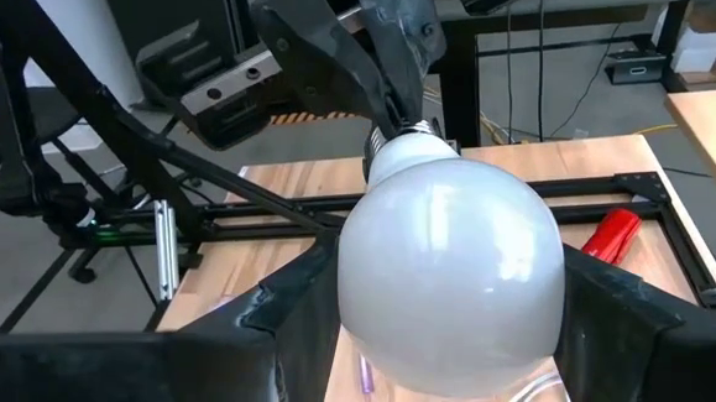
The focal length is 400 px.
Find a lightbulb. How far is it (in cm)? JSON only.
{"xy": [453, 264], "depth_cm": 8.3}
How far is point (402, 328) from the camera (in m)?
0.084
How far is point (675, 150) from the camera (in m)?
1.849
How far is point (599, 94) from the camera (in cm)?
225.0
